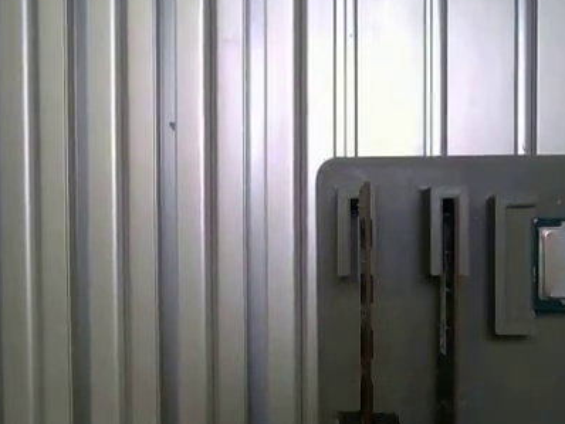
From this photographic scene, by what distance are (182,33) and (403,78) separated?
0.099 metres

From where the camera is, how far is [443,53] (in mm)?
244

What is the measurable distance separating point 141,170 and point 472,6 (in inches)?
6.35

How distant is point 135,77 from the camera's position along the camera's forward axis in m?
0.258

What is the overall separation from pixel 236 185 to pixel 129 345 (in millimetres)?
86

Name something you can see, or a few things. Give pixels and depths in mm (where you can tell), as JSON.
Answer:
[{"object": "ram", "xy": [364, 295]}, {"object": "grey holder", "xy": [551, 409], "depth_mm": 224}]

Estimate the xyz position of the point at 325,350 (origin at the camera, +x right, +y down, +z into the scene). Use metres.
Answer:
(0.019, 0.060, 0.237)

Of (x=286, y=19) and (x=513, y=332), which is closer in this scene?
(x=513, y=332)

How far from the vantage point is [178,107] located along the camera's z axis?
25.5 cm

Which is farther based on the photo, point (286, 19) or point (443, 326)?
point (286, 19)

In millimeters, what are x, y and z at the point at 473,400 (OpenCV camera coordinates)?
(81, 80, 228)

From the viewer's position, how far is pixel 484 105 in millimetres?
240

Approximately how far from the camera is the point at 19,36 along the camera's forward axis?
0.866ft

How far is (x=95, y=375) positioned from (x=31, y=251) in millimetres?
62

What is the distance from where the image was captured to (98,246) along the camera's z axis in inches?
10.02

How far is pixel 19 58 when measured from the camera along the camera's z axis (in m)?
0.263

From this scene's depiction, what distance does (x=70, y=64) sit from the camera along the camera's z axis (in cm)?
26.1
